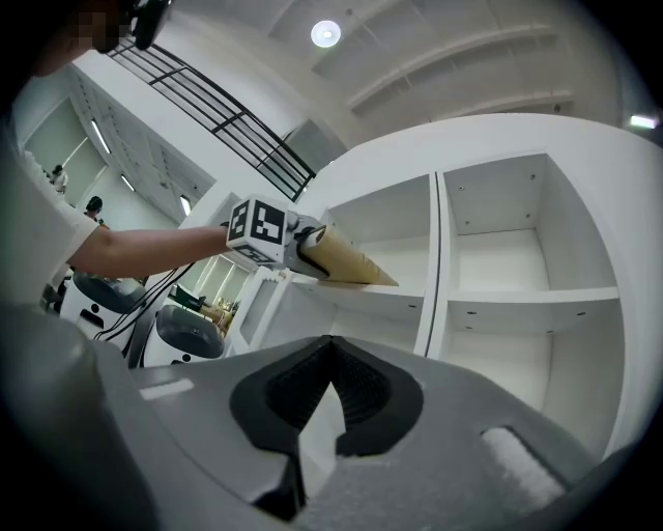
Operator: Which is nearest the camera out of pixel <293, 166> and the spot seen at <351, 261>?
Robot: spot seen at <351, 261>
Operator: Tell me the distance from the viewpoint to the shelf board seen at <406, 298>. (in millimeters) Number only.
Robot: 238
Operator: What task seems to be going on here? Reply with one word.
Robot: Shelving
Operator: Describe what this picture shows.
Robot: A person's outstretched arm and a gripper with a black-and-white marker hold a yellowish object at a white shelf unit, with another gripper's jaws in the foreground.
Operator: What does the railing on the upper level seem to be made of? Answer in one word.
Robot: Metal
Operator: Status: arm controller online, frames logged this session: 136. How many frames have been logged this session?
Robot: 136 frames
